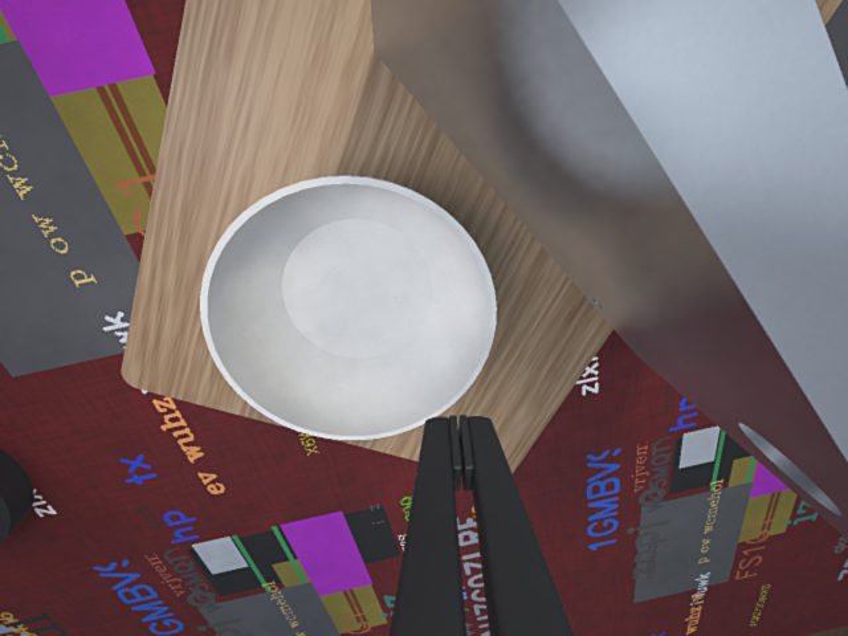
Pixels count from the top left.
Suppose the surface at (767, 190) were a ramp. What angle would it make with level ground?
0 degrees
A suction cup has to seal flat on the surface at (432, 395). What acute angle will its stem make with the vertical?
79 degrees
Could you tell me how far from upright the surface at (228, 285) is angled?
19 degrees
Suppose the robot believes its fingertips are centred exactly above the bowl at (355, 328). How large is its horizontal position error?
3 centimeters
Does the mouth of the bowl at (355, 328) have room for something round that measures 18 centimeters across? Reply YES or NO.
NO
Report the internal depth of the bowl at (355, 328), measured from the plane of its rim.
4 centimeters
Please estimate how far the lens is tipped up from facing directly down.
26 degrees
